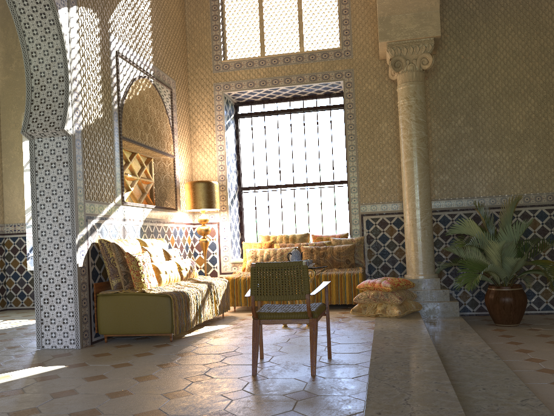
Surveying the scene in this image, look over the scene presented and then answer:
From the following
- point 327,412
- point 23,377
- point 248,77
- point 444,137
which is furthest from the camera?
point 248,77

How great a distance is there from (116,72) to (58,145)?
2.11 meters

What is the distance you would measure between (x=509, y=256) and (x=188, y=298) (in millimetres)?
5788

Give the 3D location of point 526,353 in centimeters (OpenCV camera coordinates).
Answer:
(364, 212, 769)

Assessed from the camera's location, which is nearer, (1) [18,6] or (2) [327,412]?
(2) [327,412]

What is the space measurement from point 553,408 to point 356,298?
4643mm

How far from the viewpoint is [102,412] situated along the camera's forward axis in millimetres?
4662

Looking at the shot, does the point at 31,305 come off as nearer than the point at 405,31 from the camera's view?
No

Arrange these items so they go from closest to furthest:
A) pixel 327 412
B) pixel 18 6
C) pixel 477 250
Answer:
pixel 327 412
pixel 18 6
pixel 477 250

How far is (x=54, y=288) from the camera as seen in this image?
25.7ft

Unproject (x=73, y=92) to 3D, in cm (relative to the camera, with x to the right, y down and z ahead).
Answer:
(-301, -170, 806)

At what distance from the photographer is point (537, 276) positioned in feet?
36.6

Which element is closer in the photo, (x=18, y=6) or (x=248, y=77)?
(x=18, y=6)

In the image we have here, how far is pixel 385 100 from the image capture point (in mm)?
11990

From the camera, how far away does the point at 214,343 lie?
7658 millimetres

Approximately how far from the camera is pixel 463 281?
9914 mm

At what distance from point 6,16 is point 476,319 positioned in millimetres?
13505

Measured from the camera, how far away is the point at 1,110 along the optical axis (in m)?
13.9

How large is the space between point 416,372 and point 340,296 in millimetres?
5151

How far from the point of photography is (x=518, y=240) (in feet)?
32.2

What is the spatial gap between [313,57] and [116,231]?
20.3 ft

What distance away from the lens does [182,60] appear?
12.6m

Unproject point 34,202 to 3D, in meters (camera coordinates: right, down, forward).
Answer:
(-3.57, -0.08, 7.95)
